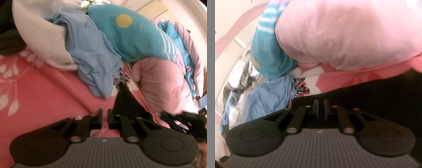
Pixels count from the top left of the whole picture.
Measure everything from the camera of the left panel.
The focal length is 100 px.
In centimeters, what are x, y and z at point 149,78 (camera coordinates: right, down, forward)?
(18.0, -4.0, 35.0)

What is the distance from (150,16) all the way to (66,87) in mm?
2234

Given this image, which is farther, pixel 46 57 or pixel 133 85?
pixel 133 85

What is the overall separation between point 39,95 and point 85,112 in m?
0.071

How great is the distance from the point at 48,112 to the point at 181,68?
49.2 centimetres

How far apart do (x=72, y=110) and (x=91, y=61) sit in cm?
9.2

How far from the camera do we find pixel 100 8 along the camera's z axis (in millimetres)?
302

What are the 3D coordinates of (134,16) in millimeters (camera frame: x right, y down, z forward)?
(111, -263, 268)

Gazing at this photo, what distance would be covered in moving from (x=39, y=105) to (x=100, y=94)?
0.114 m

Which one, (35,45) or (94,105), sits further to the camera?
(94,105)

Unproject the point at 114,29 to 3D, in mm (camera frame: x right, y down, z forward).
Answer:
(36, -207, 295)

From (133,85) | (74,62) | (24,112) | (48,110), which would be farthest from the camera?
(133,85)

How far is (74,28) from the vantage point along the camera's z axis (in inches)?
5.02

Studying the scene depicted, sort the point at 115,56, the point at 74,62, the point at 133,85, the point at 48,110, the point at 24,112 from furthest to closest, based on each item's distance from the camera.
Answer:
the point at 133,85, the point at 115,56, the point at 74,62, the point at 48,110, the point at 24,112

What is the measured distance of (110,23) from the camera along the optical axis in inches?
11.47

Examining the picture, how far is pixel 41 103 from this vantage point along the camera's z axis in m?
0.095

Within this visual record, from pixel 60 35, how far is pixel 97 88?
113 millimetres

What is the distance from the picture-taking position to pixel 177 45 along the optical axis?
0.414m

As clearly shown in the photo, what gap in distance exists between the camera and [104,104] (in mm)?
185

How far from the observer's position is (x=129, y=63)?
37.8 cm

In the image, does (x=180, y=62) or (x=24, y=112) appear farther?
(x=180, y=62)

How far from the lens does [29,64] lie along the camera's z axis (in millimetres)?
103

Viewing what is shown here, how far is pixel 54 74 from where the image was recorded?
12.3 centimetres
